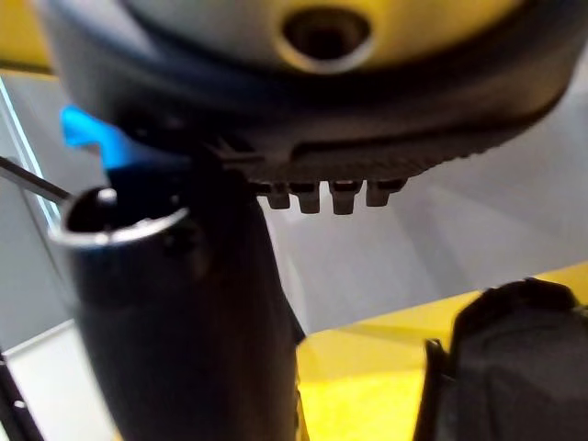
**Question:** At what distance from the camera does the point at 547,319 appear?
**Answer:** 20.9 centimeters

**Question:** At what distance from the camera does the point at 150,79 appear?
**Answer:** 4.7 centimeters

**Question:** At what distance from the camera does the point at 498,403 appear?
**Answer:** 18.2 centimeters

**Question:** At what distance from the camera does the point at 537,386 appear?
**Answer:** 17.4 centimeters

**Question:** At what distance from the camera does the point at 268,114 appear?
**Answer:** 5.1 centimeters

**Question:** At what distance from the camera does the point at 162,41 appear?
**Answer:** 4.4 centimeters

